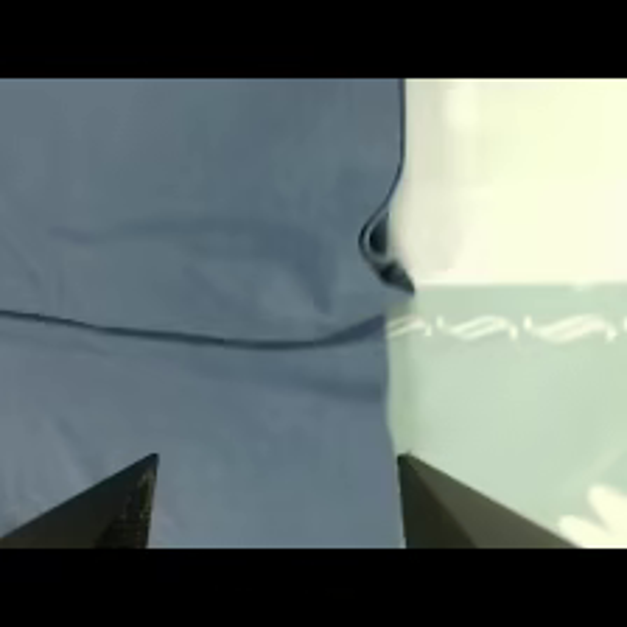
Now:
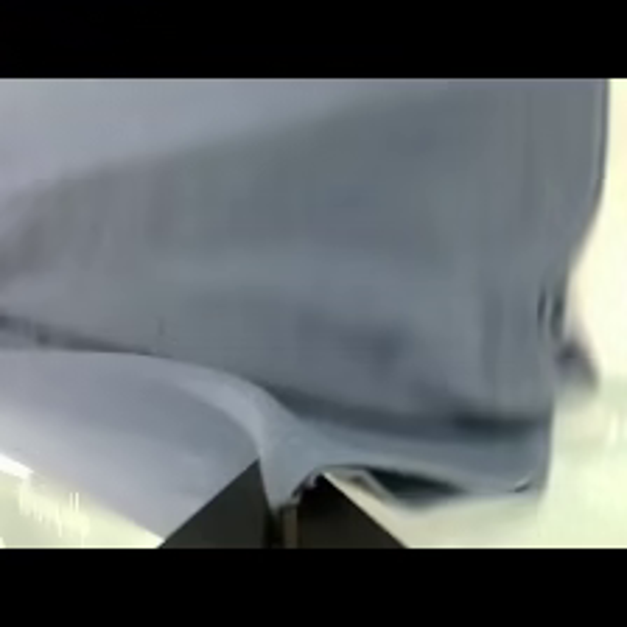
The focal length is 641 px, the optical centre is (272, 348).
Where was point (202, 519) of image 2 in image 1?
on the gripper
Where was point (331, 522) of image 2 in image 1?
on the gripper
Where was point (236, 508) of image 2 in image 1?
on the gripper
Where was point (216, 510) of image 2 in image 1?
on the gripper
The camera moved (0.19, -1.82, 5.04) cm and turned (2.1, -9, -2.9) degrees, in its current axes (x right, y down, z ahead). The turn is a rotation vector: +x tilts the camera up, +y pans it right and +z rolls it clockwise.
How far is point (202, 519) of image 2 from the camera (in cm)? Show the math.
Same point in image 1: it moves with the camera, so can't triangulate
Estimated depth ≈ 14.3 cm
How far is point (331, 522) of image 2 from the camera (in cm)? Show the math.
Same point in image 1: it moves with the camera, so can't triangulate
Estimated depth ≈ 14.3 cm
